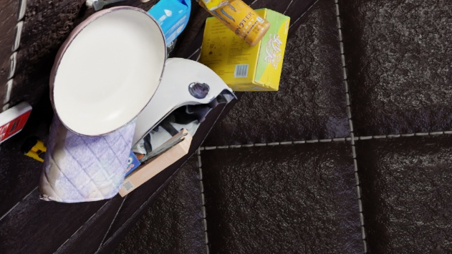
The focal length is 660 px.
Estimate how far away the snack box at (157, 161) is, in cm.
124.0
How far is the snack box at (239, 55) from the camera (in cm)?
138.1
